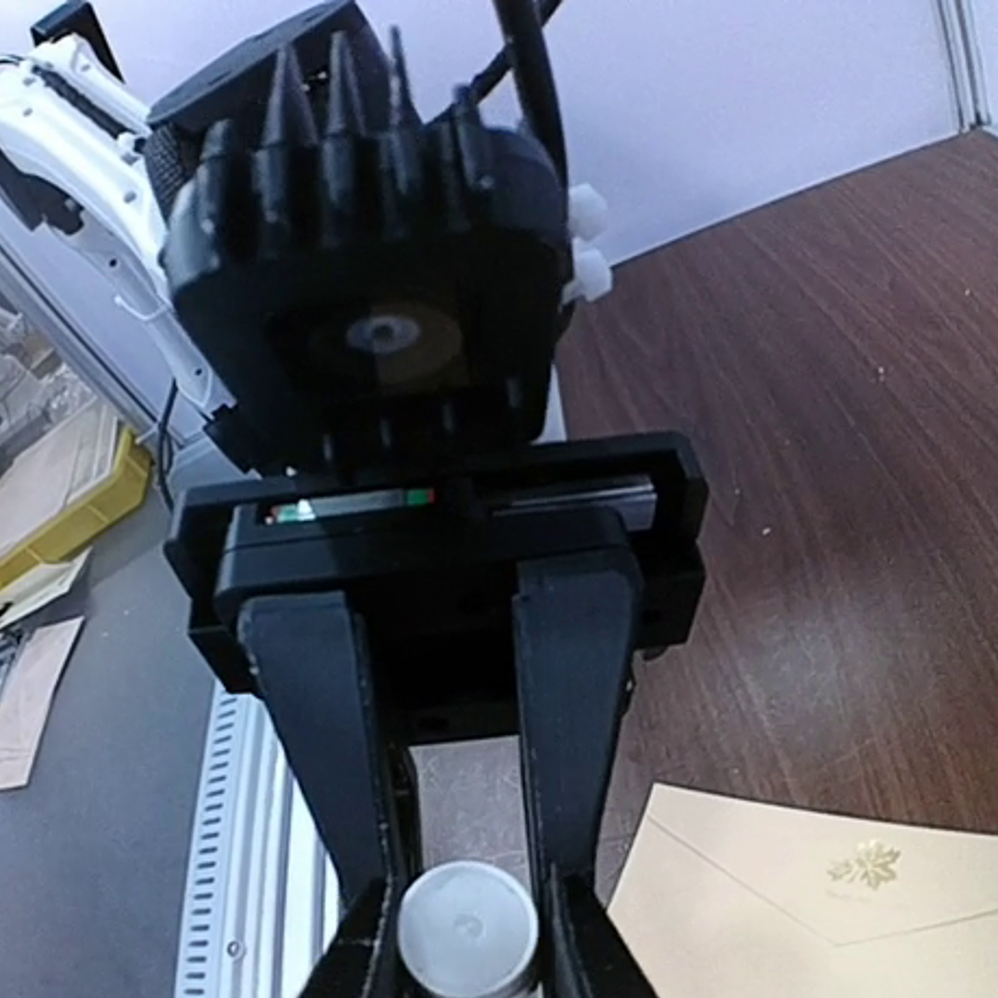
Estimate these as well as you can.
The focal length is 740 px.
Operator: Is the end effector offset to the left relative to the gold maple-leaf seal near (x=868, y=868)? Return JSON.
Robot: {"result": true}
Operator: Does sliding the white cap near (x=467, y=920) across to the gold maple-leaf seal near (x=868, y=868) bring it closer to the camera or take it farther from the camera? Return JSON.
Robot: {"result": "farther"}
Operator: Quick one: in the image, is the gold maple-leaf seal near (x=868, y=868) right of the white cap near (x=467, y=920) or left of it? Return JSON.
Robot: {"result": "right"}
